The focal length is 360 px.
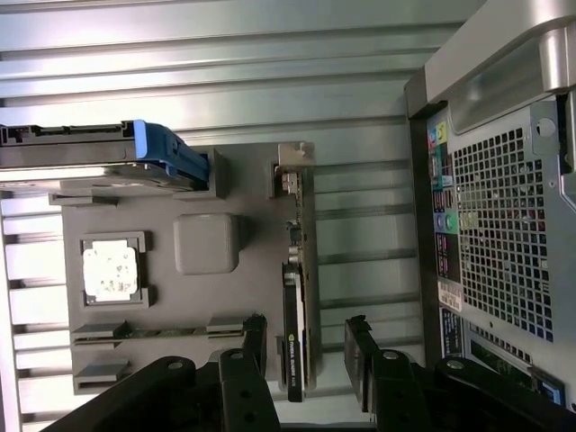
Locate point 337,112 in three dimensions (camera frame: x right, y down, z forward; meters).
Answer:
(0.044, -0.094, 0.311)

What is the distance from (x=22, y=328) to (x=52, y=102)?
0.204 metres

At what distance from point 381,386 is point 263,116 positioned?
10.39 inches

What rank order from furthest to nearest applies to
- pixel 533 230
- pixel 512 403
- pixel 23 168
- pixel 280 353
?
pixel 280 353
pixel 533 230
pixel 23 168
pixel 512 403

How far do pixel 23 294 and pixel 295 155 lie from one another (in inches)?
11.36

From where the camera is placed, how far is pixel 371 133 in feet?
1.021

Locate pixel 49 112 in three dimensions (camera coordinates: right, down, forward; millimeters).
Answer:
(-210, -95, 310)

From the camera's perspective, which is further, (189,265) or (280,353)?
(280,353)

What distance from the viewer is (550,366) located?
17.7 centimetres

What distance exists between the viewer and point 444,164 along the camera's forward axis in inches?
10.67

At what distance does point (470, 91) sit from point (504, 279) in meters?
0.123

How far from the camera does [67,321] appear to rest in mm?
313

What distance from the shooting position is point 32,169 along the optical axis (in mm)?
157

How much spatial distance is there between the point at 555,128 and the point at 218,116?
243 mm

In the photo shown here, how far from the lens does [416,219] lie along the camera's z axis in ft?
0.972

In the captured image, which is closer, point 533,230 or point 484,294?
point 533,230

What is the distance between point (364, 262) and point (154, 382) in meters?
0.247

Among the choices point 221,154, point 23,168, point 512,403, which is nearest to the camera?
point 512,403

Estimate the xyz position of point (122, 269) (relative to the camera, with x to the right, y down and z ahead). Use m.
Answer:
(-0.135, 0.040, 0.290)

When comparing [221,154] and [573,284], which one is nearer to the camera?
[573,284]

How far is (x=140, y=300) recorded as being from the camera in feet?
0.965

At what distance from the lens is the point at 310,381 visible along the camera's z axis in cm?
24.7

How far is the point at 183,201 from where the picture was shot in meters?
0.305
